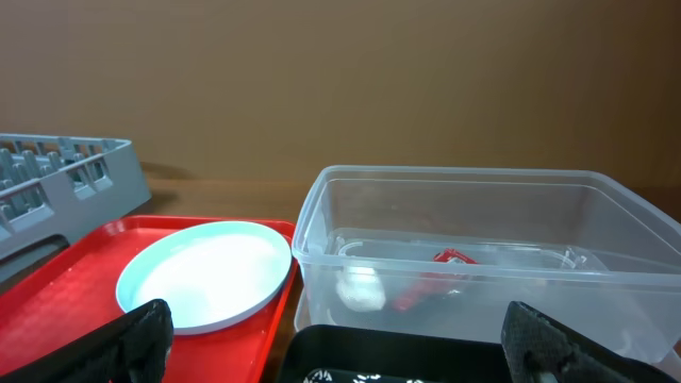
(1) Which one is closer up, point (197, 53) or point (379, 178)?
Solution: point (379, 178)
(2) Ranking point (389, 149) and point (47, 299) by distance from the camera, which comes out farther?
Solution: point (389, 149)
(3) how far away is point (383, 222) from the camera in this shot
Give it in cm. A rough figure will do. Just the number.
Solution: 44
